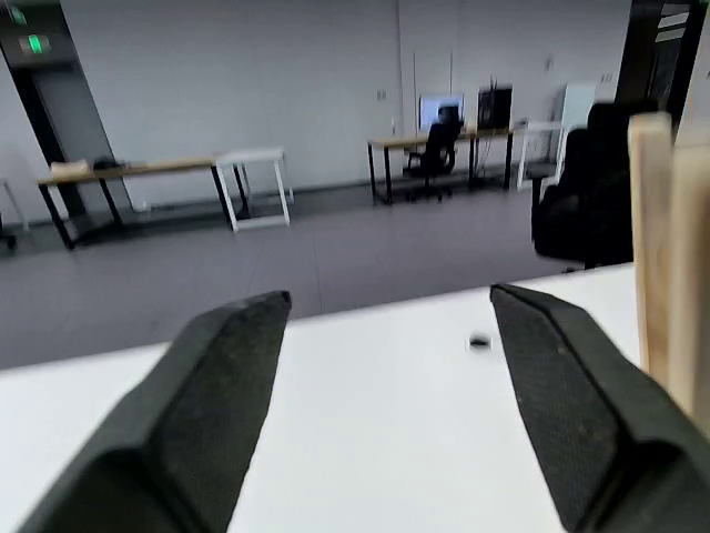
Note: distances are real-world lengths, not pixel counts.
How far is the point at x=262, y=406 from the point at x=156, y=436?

Approximately 3.3 centimeters

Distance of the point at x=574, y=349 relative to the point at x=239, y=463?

Approximately 6.9 centimeters

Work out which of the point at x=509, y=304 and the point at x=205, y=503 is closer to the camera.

The point at x=205, y=503

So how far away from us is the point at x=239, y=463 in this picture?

Approximately 6.9 centimeters

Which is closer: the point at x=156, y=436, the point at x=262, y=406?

The point at x=156, y=436

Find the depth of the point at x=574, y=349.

Approximately 6.1 centimeters

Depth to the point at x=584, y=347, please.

Approximately 6.2 centimeters

